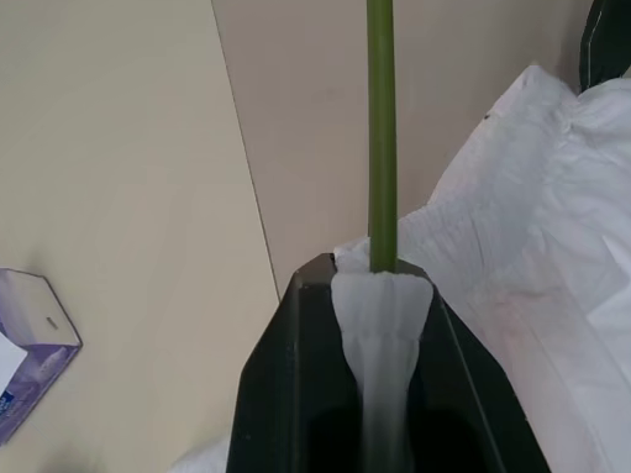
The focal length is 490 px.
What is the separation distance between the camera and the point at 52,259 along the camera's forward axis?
442 mm

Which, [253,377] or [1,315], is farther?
[1,315]

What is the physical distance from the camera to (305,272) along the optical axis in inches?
2.98

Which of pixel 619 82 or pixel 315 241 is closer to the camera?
pixel 619 82

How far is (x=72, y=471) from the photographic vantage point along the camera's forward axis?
1.198 feet

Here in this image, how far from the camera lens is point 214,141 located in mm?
391

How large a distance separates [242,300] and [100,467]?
0.170m

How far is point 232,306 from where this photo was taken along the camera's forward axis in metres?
0.341

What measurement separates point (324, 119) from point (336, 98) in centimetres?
1.7

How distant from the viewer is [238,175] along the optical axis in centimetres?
37.0

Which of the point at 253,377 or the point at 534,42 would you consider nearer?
the point at 253,377

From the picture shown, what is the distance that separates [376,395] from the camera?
61 millimetres

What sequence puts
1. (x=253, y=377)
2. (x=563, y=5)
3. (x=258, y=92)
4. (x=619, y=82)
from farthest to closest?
1. (x=258, y=92)
2. (x=563, y=5)
3. (x=619, y=82)
4. (x=253, y=377)

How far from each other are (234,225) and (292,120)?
0.089 meters

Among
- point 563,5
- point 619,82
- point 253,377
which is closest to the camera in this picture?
point 253,377

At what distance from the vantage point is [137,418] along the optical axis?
352 mm

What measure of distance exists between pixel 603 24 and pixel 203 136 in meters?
0.284

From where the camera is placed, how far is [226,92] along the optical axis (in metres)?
0.398

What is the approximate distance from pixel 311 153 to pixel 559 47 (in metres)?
0.166

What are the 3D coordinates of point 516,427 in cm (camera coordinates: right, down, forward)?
(2.4, 2.3, 5.9)

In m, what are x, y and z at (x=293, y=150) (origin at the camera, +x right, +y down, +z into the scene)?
(-0.017, -0.063, 0.355)

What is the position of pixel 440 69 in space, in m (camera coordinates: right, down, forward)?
(0.081, -0.108, 0.319)

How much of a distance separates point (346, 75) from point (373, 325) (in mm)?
315
